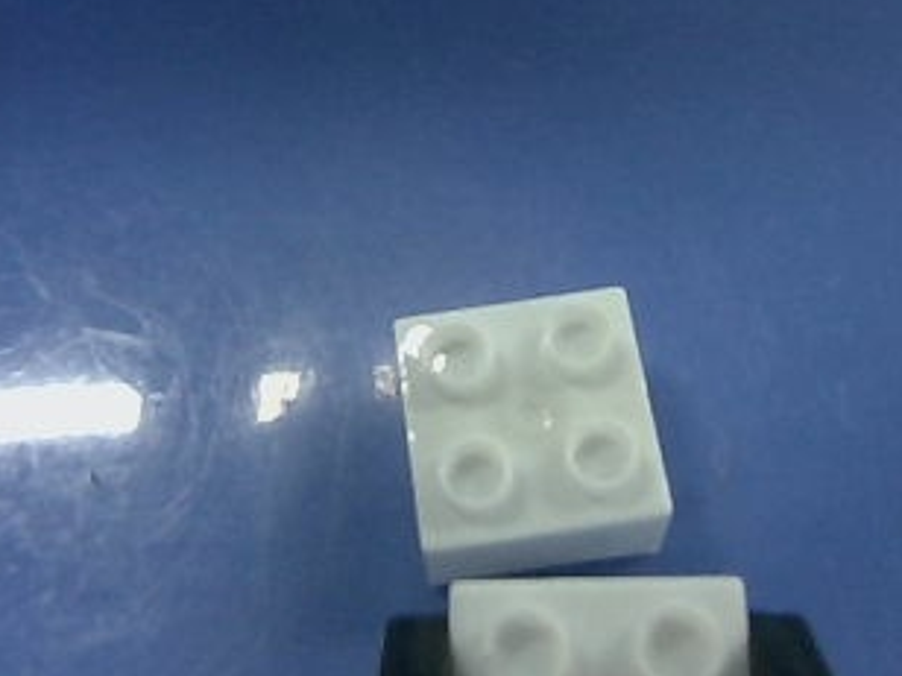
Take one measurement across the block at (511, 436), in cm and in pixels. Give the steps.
Actual size ≈ 3.1 cm
Endpoints: (410, 451), (651, 417)
Size in the image = √((651 - 410)² + (451 - 417)²) = 243 px
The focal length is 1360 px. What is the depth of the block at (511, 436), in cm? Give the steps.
Depth = focal length × actual size / size in the image = 1360 × 3.1 / 243 = 17.3 cm
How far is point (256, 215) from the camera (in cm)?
21.3
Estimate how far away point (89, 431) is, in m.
0.196
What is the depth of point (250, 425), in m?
0.197
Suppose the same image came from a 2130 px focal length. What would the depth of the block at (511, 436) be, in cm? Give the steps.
Depth = focal length × actual size / size in the image = 2130 × 3.1 / 243 = 27.2 cm
